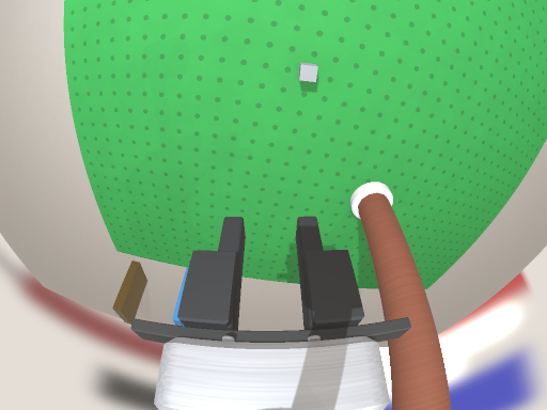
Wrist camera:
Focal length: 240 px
From the camera's point of view, which is nearer: pixel (112, 142) or the block near (308, 72)?
The block near (308, 72).
Which has the larger depth value, pixel (71, 52) or pixel (249, 280)?
Pixel (249, 280).
Distance of pixel (371, 136) from the lens?
38.0 cm.
How far from the camera would you say pixel (119, 0) is?
22.2 cm.
Would you say pixel (92, 108) or pixel (77, 16) is farther from the camera?
Pixel (92, 108).
What is the distance between the block near (308, 72) and pixel (92, 108), measured point to point?
39.7 cm.
What is the Euclidean distance between pixel (77, 16) and pixel (249, 280)?
228.5 cm.
What's the as-the-crow-flies distance from pixel (119, 0) to pixel (371, 136)?
48.2 cm.
